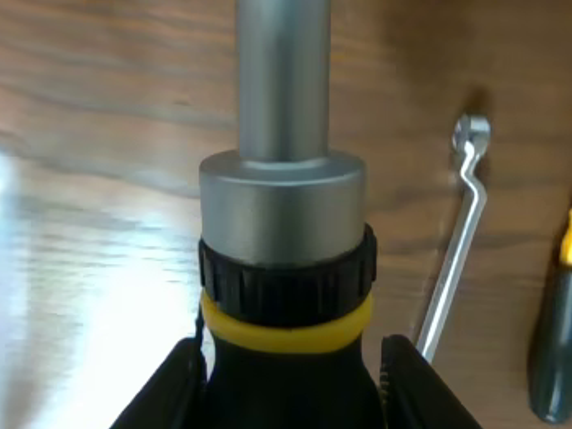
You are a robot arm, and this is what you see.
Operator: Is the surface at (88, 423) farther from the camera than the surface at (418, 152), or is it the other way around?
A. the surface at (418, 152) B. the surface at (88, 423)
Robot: B
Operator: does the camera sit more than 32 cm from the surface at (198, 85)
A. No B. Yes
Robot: A
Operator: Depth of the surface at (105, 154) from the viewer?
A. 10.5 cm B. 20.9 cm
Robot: B
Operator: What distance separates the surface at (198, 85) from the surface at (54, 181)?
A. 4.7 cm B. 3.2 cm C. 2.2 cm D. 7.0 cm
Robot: D
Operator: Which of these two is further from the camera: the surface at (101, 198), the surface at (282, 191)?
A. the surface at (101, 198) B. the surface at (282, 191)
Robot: A
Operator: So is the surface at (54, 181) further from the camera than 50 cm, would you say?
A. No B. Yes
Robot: A
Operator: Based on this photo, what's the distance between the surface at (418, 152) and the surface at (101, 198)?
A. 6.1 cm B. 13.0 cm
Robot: B
